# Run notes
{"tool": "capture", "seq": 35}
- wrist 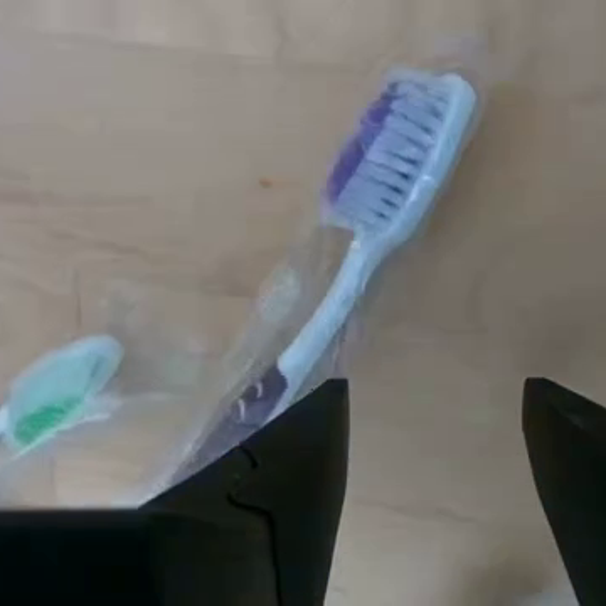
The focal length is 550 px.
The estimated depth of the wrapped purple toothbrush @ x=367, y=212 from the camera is 10.7 centimetres.
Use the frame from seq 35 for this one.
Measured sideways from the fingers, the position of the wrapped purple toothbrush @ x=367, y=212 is 1.4 centimetres left.
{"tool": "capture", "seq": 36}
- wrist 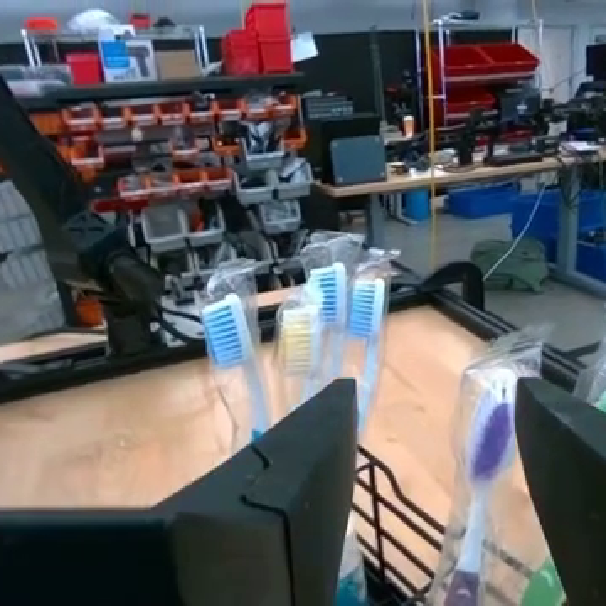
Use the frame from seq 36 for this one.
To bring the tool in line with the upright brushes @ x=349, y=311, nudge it left.
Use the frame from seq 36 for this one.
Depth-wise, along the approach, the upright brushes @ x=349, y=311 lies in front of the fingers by 14.0 centimetres.
